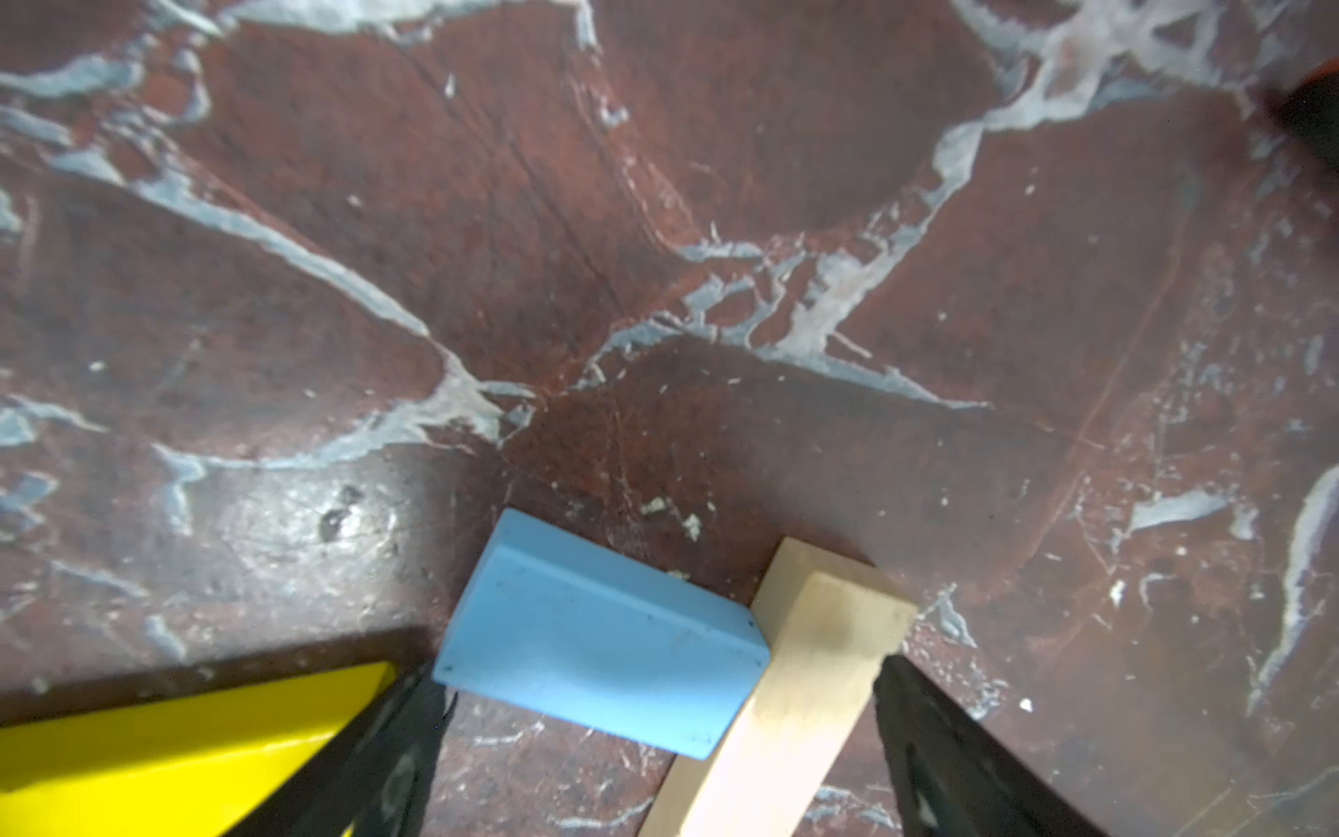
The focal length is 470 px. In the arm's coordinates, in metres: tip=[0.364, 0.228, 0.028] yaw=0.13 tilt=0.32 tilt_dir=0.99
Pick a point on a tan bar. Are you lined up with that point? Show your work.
Tan bar: at (796, 689)
Spot straight below the gripper: (662, 679)
Gap right in the picture ≈ 0.029 m
Gap up in the picture ≈ -0.007 m
Picture right, in the arm's axes = (cos(yaw), sin(yaw)) = (cos(0.13), sin(0.13)) = (0.992, 0.130)
Picture up, in the arm's axes = (-sin(yaw), cos(yaw)) = (-0.130, 0.992)
Move = gap right × picture right + gap up × picture up = 0.029 × (0.992, 0.130) + (-0.007) × (-0.130, 0.992) = (0.030, -0.003) m
New position = tip + move = (0.364, 0.228) + (0.030, -0.003) = (0.394, 0.225) m
Length of the move = √(0.030² + (-0.003)²) = 0.030 m
Lined up (within 0.02 m)? 0.030 ≥ 0.02, so no
